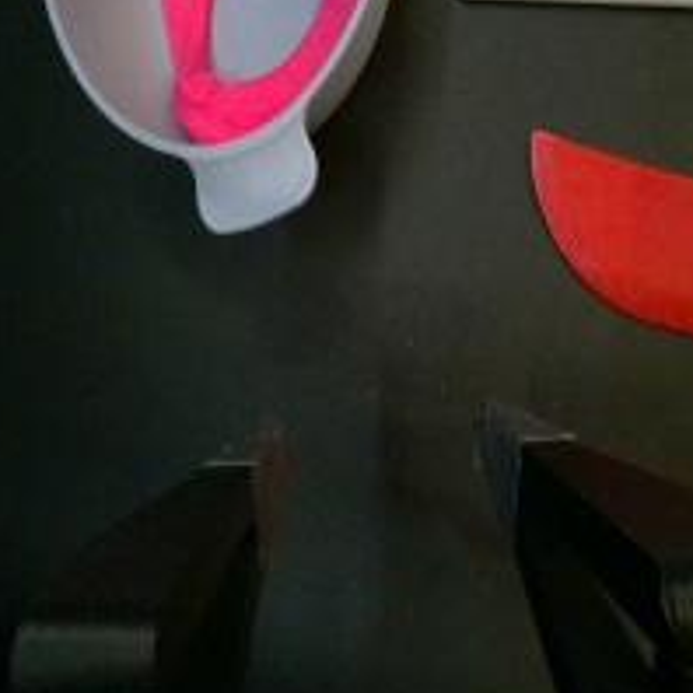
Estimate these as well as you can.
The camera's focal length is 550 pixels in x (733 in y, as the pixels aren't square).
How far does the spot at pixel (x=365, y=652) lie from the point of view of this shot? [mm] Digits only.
225
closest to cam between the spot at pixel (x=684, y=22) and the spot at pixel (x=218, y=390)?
spot at pixel (x=684, y=22)
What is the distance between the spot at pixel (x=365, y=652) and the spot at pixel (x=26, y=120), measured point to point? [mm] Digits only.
237
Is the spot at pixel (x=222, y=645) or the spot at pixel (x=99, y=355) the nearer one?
spot at pixel (x=222, y=645)
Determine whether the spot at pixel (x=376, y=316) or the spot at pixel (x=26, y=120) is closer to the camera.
spot at pixel (x=376, y=316)
